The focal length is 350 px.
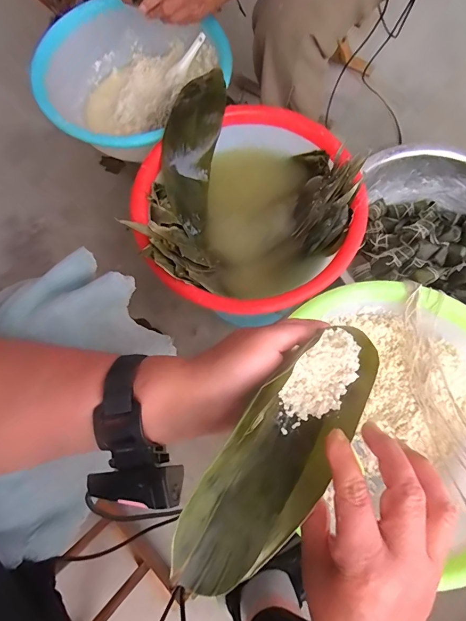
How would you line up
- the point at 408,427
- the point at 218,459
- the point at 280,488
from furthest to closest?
the point at 408,427 → the point at 280,488 → the point at 218,459

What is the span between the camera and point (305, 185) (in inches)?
23.82

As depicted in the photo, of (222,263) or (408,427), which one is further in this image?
(222,263)

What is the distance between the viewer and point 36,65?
68.2cm

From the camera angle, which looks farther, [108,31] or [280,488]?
[108,31]

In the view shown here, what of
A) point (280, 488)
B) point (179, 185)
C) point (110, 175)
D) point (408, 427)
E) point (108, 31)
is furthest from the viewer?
point (110, 175)

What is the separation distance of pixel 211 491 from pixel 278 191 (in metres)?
0.52

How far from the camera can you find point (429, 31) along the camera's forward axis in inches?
37.29

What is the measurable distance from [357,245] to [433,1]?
2.876ft

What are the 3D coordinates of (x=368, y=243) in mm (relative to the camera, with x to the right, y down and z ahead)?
(328, -163, 849)

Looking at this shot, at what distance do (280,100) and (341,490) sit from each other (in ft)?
2.02

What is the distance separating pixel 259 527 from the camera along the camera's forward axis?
23.2 cm

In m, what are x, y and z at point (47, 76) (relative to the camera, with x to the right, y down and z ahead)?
(-0.374, -0.471, 0.711)

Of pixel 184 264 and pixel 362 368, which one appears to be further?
pixel 184 264

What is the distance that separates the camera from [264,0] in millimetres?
527

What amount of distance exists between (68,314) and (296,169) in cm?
46.6

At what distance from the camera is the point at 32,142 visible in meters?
1.07

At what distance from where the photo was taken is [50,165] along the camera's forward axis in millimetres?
1027

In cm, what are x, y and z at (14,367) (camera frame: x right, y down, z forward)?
(-16.7, 4.4, 27.1)

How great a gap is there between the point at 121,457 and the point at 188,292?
279 mm

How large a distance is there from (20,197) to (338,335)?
3.395 feet

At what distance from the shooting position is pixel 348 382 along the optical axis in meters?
0.30

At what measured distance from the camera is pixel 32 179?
1.00 meters
